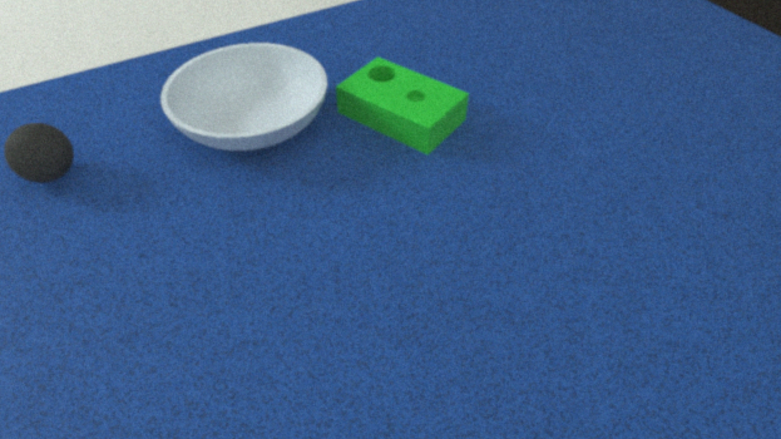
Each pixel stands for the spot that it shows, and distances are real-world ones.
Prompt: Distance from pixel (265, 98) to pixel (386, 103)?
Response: 80 millimeters

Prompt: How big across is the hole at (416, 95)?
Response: 11 millimeters

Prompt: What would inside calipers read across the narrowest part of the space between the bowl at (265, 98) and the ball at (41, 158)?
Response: 50 millimeters

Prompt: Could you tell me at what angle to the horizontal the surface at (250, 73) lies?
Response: 46°

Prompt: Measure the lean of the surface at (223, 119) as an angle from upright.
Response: 90°

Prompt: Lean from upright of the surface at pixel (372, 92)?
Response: 90°

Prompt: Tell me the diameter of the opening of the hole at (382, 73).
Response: 17 millimeters

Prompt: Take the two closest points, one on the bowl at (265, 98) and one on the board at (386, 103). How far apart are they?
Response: 6 millimeters

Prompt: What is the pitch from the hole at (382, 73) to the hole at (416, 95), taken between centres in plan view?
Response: 30 millimeters

